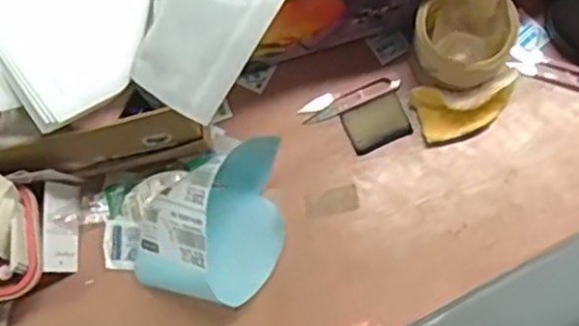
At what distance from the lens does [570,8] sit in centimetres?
58.9

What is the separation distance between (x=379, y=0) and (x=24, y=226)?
1.196 ft

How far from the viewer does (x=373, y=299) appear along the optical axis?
0.58 metres

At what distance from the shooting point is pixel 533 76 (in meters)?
0.62

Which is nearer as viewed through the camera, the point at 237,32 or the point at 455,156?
the point at 237,32

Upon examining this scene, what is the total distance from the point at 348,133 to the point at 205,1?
190mm

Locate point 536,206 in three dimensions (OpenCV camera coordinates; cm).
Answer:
(22.8, 4.0, 58.9)

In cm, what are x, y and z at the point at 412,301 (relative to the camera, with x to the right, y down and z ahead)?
(11.0, 12.3, 58.1)

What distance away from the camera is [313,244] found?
0.59 metres

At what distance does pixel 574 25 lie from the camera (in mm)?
590

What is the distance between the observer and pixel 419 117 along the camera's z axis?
0.62 meters

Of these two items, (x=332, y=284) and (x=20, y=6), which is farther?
(x=332, y=284)

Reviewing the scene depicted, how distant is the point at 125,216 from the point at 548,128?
40.6 centimetres

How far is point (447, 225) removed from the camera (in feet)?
1.94

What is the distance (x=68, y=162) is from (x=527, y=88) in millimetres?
430

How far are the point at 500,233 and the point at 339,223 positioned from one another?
0.483ft

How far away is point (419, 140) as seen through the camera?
61.8cm

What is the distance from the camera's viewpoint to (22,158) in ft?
1.88

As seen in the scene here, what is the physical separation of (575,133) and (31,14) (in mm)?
480

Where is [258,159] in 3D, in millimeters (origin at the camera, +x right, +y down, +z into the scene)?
(-26, -3, 566)

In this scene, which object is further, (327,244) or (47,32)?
(327,244)
